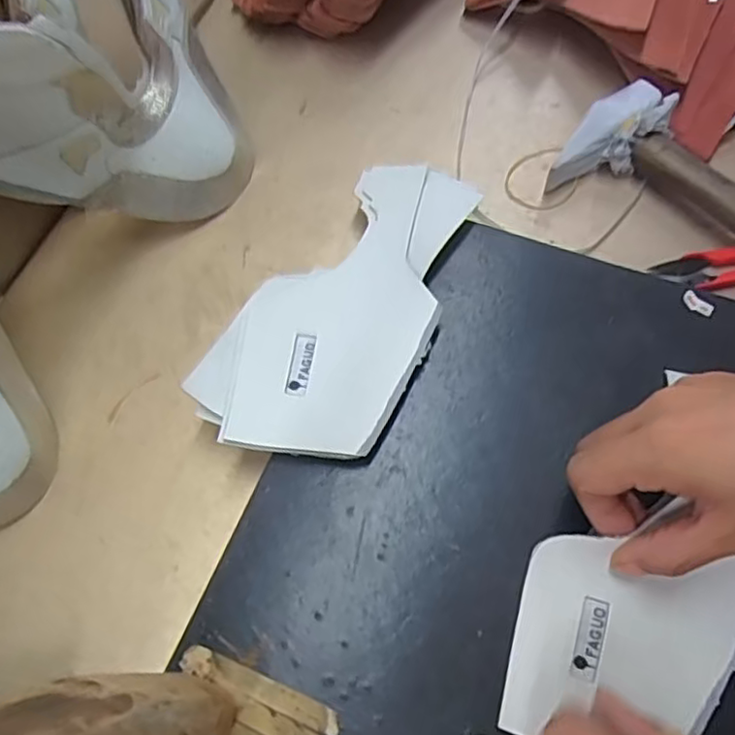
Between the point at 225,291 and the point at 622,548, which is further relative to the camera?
the point at 225,291

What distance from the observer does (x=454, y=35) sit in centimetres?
47.1

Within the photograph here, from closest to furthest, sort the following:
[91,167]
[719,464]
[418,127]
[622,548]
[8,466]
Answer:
[719,464]
[622,548]
[8,466]
[91,167]
[418,127]

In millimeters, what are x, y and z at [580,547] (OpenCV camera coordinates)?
(96, 81, 292)

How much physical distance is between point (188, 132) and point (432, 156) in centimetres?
15.8

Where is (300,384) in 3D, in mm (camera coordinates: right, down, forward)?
(-35, 9, 332)

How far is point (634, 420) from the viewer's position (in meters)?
0.271

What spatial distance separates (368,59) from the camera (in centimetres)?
46.8

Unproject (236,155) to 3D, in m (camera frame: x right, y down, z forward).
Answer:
(-0.083, -0.134, 0.409)

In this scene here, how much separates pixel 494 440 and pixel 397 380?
5.7 cm

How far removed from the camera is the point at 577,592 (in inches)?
11.59

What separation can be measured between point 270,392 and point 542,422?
0.139 meters

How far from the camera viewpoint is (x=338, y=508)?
31.6 cm

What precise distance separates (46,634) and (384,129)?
0.362 metres

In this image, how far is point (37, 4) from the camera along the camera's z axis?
1.324 ft

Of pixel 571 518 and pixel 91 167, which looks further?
pixel 91 167

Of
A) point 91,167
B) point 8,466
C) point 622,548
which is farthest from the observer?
point 91,167

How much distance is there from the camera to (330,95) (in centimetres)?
45.1

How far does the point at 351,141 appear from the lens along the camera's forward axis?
43.7 centimetres

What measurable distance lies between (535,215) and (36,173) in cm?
29.0

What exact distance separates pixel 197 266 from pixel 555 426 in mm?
234

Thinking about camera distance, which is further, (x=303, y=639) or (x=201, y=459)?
(x=201, y=459)

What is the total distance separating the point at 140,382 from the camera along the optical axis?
37.3 cm
